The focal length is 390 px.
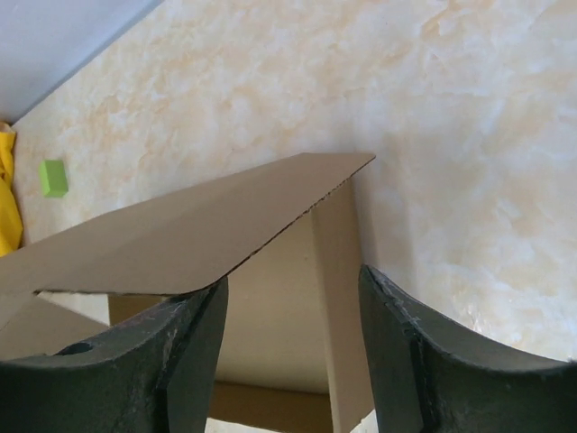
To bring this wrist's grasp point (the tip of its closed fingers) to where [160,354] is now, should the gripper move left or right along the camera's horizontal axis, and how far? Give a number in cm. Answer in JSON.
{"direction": "left", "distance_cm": 2.7}

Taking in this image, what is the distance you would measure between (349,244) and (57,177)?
1.594 feet

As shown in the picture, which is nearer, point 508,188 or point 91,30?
point 508,188

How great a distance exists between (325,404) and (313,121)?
23.3cm

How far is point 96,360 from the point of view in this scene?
0.061m

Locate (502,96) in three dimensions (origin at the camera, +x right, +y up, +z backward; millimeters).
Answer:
(140, 78, -248)

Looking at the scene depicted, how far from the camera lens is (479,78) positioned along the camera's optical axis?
0.256 m

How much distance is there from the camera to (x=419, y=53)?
280 mm

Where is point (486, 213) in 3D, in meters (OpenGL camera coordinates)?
(0.131, 0.002, -0.252)

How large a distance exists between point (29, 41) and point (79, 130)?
12.5 centimetres

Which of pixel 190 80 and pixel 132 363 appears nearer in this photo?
pixel 132 363

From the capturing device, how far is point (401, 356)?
8.8 cm

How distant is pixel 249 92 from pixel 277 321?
0.710 ft

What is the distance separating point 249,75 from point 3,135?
0.539 metres

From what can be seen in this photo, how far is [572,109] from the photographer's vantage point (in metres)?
0.225

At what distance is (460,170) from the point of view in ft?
0.861

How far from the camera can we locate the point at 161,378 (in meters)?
0.079

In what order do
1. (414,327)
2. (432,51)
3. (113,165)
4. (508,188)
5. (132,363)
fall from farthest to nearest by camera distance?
(113,165), (432,51), (508,188), (414,327), (132,363)

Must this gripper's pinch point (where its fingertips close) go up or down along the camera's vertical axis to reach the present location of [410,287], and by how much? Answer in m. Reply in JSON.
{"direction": "down", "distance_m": 0.030}

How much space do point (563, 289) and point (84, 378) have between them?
26.1cm

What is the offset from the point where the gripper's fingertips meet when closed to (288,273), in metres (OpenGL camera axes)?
(-0.002, -0.028, -0.192)

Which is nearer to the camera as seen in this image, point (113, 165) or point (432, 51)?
point (432, 51)

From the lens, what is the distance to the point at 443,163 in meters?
0.269

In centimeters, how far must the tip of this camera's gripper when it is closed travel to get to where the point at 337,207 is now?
14.3

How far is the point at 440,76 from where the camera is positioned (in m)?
0.271

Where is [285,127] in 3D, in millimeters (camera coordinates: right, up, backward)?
(-2, 79, -350)

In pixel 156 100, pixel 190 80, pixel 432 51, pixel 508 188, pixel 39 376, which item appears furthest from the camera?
pixel 156 100
